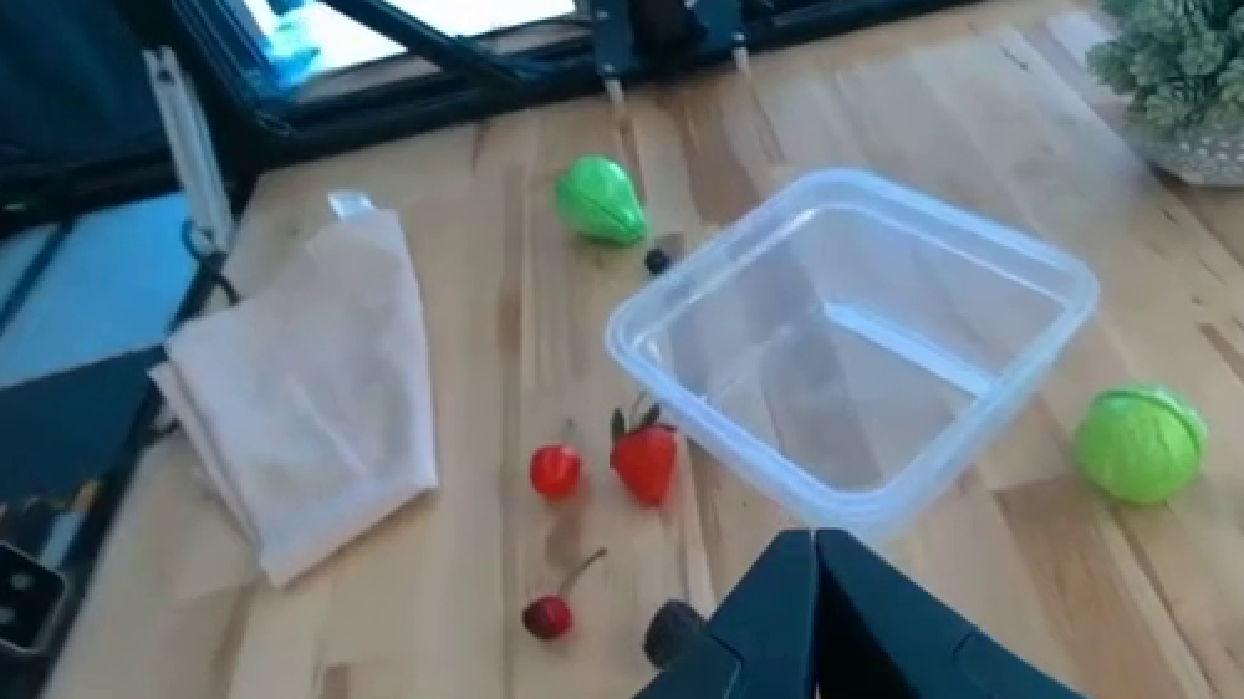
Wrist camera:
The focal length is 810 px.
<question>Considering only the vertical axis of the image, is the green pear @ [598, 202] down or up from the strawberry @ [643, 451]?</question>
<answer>up</answer>
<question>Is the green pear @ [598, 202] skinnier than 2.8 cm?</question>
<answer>no</answer>
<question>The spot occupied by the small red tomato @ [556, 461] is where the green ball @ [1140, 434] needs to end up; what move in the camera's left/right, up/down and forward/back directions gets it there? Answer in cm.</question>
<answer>left: 25.2, down: 1.4, forward: 6.2</answer>
